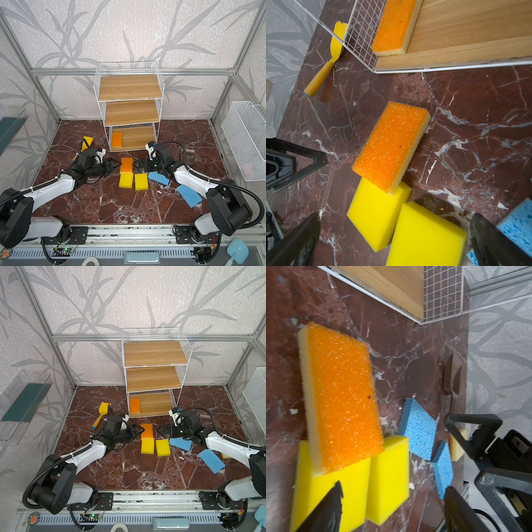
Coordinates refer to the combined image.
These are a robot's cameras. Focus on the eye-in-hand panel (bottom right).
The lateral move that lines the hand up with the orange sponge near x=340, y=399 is 44 millimetres to the left.
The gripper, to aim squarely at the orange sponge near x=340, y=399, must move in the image up.
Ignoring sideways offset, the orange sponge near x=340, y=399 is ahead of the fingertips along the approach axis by 76 millimetres.
